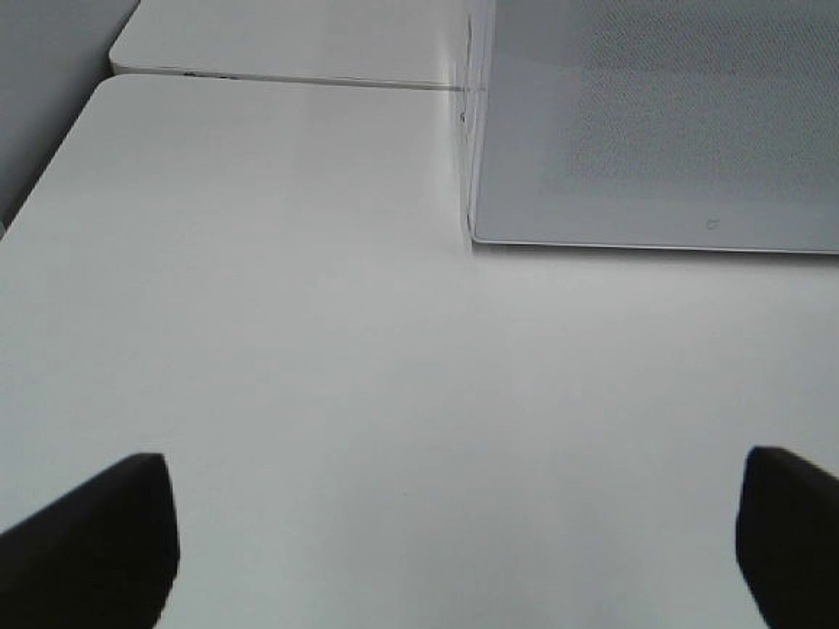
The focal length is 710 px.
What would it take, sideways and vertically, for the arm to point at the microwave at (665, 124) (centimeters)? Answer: 13.5 cm to the right and 2.5 cm up, then it's aligned.
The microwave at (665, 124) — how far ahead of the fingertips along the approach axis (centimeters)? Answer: About 36.9 cm, forward only.
